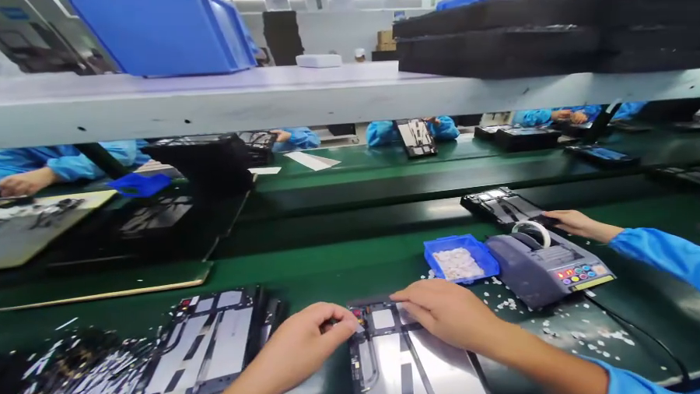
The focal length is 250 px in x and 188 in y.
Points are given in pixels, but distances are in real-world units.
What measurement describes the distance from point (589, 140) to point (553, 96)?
3.971 feet

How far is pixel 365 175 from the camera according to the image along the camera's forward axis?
1.20 meters

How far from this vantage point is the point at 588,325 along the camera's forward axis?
1.170 feet

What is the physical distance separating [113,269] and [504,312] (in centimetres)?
126.6

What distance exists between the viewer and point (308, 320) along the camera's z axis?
25.9 cm

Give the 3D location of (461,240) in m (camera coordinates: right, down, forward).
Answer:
(0.268, 0.136, 0.552)

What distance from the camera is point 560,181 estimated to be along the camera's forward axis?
100.8 cm

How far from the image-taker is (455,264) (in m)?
0.53

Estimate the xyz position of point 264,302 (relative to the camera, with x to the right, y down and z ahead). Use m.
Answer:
(-0.165, 0.266, 0.464)

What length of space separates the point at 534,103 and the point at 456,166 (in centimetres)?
89.0

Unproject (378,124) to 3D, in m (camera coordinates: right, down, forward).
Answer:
(0.144, -0.452, 1.284)

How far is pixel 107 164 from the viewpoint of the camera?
104.4 cm

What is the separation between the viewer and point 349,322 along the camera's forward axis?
27.5 cm

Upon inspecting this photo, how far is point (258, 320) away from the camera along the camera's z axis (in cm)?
43.0

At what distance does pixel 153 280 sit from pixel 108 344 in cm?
52.7

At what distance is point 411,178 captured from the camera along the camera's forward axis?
115.9cm

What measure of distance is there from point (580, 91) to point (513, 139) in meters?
0.95
